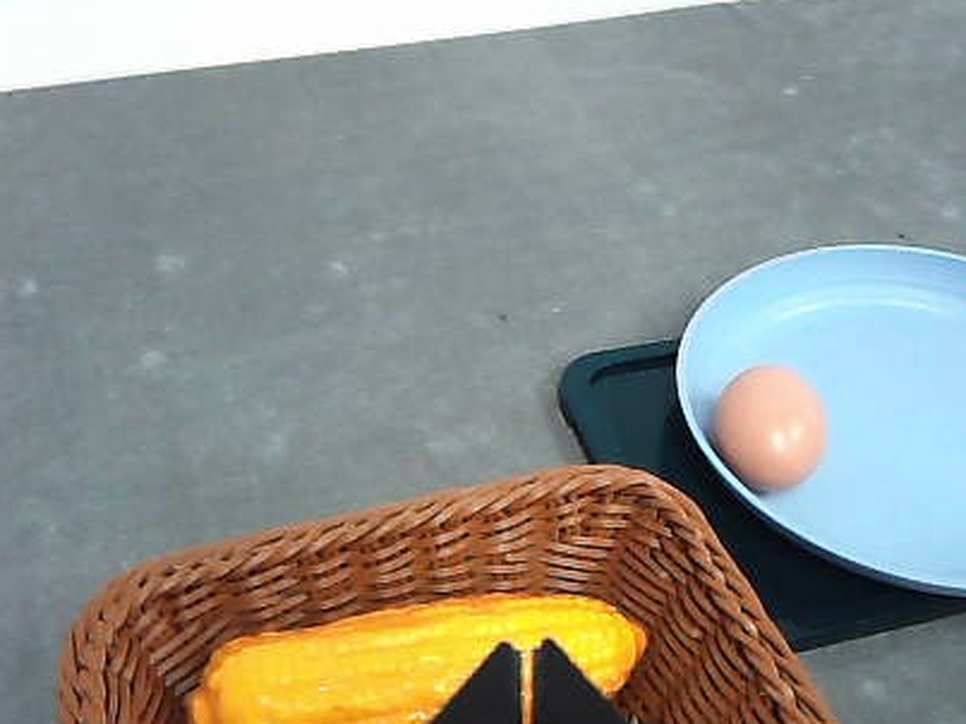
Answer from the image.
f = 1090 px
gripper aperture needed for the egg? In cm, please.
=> 4.4 centimetres
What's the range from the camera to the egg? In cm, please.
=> 42.9 centimetres
